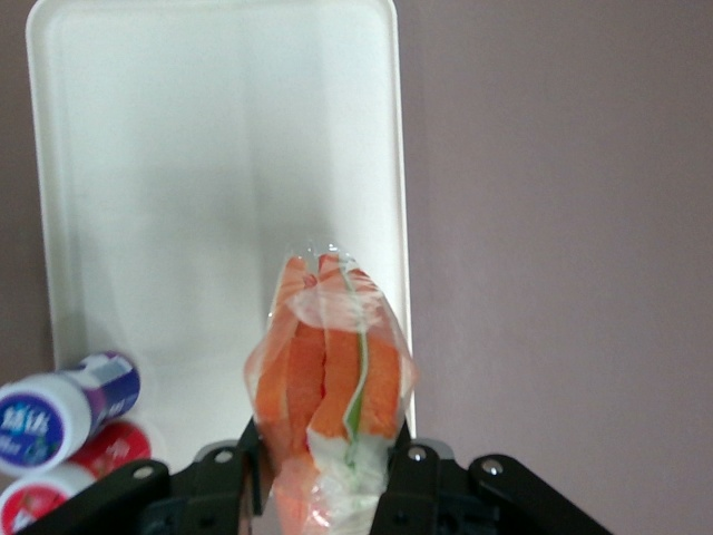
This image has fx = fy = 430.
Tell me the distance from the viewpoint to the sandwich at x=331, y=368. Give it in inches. Roughly 5.4 inches.
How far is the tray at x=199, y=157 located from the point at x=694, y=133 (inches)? Approximately 14.8 inches.
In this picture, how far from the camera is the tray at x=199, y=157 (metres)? About 0.321 metres.
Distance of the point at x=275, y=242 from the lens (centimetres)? I'd say 32.4 centimetres.
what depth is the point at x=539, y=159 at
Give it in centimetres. It's 32.5 centimetres away.
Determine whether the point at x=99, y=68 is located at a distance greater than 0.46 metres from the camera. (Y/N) N
